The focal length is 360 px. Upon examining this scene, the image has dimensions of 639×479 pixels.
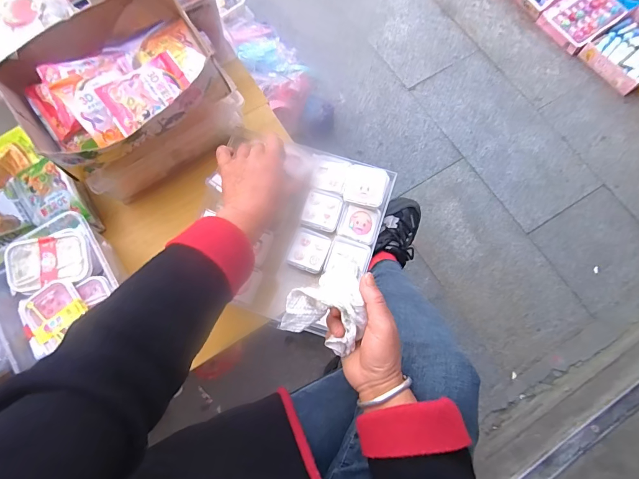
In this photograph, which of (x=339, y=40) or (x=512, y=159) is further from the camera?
(x=339, y=40)

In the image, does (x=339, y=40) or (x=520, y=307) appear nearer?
(x=520, y=307)

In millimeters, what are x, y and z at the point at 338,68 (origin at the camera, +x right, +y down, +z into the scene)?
(61, -554, 1222)

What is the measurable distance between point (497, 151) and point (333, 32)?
26.05 inches

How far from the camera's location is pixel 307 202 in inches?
20.24

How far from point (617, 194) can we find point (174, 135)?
1.205 m

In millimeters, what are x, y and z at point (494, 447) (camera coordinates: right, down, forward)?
(412, 489, 827)

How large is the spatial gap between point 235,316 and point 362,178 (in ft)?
0.860

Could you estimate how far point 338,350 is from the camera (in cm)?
39.8

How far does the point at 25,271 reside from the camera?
419 mm

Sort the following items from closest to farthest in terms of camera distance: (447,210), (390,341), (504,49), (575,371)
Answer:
(390,341)
(575,371)
(447,210)
(504,49)

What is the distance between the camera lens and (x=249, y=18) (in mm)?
1165

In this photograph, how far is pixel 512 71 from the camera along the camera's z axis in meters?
1.210

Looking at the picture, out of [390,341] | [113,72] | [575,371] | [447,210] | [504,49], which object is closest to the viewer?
[390,341]

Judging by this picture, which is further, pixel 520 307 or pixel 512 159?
pixel 512 159

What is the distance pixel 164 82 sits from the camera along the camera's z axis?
45.5 centimetres

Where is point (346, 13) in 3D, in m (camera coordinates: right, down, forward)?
(0.092, -0.767, 1.293)

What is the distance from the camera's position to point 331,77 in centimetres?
121.2

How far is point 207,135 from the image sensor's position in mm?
527

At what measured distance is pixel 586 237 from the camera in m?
1.042

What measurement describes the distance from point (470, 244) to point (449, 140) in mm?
339

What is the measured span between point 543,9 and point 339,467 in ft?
4.870

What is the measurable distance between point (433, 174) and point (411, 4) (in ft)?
2.102
